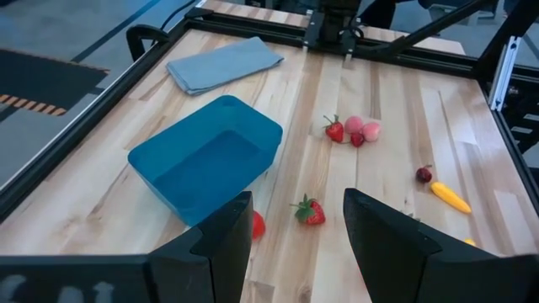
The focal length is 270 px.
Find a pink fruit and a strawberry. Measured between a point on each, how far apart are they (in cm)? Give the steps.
Pink fruit: pixel (354, 123), depth ≈ 48.1 cm
Strawberry: pixel (309, 214), depth ≈ 35.9 cm
Gap in the image plane ≈ 16.5 cm
Depth gap = 48.1 − 35.9 = 12.2 cm
Total distance = √(gap in the image plane² + depth gap²) = √(16.5² + 12.2²) = 20.5 cm
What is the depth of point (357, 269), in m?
0.34
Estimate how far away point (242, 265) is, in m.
0.09
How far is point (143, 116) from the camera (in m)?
0.49
